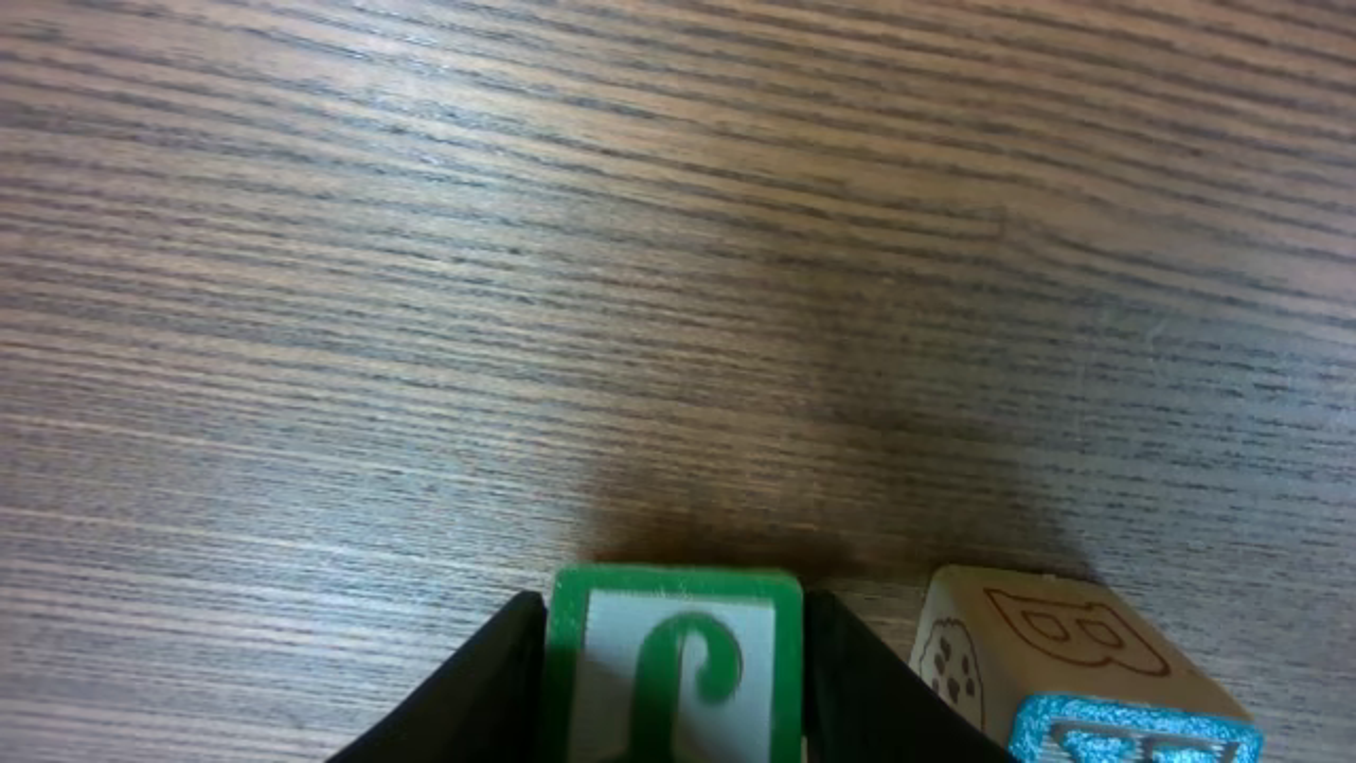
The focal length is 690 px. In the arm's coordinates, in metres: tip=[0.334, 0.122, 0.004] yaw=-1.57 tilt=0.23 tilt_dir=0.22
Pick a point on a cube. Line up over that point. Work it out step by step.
Cube: at (1039, 655)
Going straight down, the gripper lands at: (672, 627)
Error right in the image ≈ 0.046 m
Error up in the image ≈ 0.002 m
Image right, in the arm's axes = (cos(yaw), sin(yaw)) = (cos(-1.57), sin(-1.57)) = (0.001, -1.000)
Image up, in the arm's axes = (-sin(yaw), cos(yaw)) = (1.000, 0.001)
Move = error right × image right + error up × image up = 0.046 × (0.001, -1.000) + 0.002 × (1.000, 0.001) = (0.002, -0.046) m
Goal = tip + move = (0.334, 0.122) + (0.002, -0.046) = (0.336, 0.076) m
Distance to move = √(0.002² + (-0.046)²) = 0.046 m
Already lined up (within 0.02 m)? 0.046 ≥ 0.02, so no
